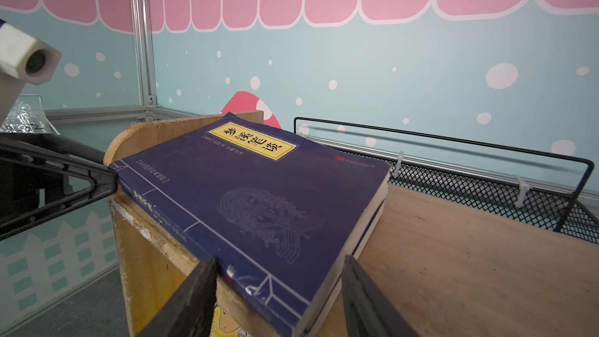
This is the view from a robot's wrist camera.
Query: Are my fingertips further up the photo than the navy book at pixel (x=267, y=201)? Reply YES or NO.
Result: NO
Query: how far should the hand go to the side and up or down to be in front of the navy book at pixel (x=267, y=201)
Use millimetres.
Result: left 5 / up 2
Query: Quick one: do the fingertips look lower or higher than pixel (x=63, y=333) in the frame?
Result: higher
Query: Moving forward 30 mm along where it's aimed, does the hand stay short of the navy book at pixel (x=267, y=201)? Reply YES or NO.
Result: YES
